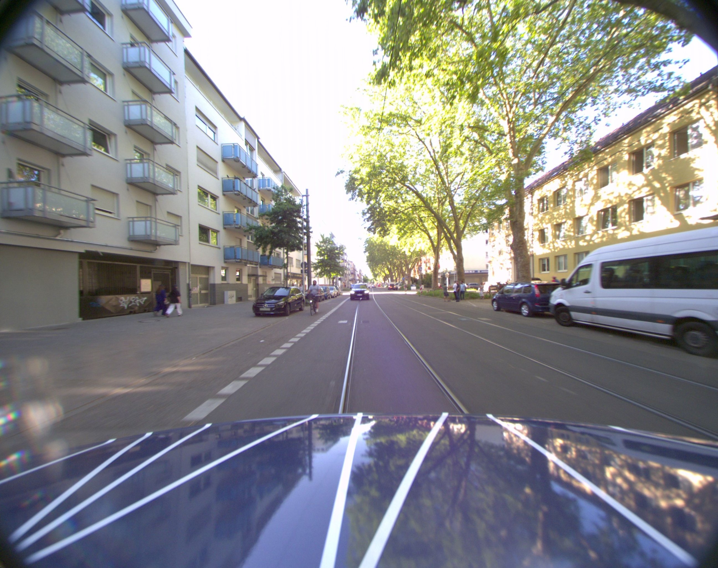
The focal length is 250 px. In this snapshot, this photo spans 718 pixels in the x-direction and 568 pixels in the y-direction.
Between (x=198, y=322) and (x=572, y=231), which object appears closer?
(x=198, y=322)

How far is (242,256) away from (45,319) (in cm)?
1224

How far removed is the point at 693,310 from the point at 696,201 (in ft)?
60.8

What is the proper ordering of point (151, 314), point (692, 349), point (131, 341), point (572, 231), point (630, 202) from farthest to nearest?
point (572, 231), point (630, 202), point (151, 314), point (131, 341), point (692, 349)

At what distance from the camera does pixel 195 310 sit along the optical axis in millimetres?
16578

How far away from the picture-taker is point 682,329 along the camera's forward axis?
5.51 meters

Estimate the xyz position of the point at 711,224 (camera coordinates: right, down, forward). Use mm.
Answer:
(19705, -3502, 14167)

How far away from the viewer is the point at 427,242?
47.4 m

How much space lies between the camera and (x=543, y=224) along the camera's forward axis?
95.7 ft

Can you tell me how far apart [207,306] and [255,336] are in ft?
41.8

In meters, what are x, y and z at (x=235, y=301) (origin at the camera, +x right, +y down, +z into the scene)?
(-10.60, 1.25, 21.29)

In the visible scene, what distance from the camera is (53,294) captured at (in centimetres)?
956

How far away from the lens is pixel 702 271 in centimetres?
500

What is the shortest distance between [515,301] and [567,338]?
4393 mm

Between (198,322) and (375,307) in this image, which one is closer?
(198,322)

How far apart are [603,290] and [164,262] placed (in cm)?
2018

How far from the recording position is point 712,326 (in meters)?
4.82

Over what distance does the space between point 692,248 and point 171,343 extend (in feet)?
42.6

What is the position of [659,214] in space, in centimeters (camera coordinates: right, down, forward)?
(2066, -500, 1744)

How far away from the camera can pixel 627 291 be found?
661cm

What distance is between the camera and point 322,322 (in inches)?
455

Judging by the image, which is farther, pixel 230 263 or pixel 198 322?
pixel 230 263

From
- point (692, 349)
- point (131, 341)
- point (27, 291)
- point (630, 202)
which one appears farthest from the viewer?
point (630, 202)
